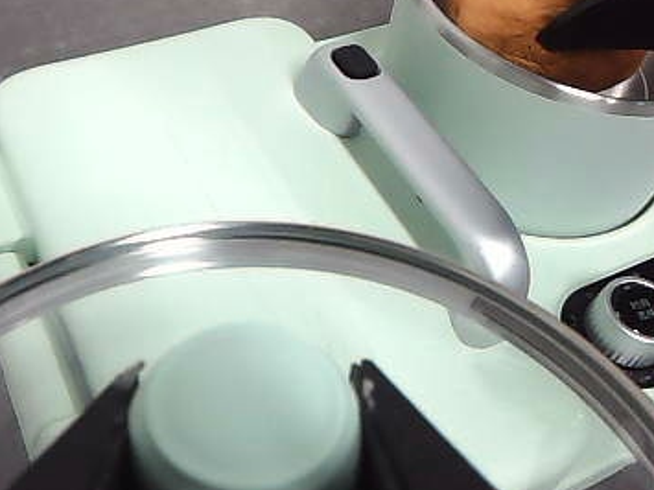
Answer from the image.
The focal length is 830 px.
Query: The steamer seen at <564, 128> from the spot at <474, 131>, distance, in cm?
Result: 3.7
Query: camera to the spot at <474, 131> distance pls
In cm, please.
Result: 36.5
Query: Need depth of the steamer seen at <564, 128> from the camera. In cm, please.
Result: 34.8
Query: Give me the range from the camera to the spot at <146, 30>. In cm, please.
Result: 52.9
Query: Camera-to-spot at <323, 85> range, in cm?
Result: 36.5
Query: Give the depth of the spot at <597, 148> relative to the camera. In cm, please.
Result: 35.6
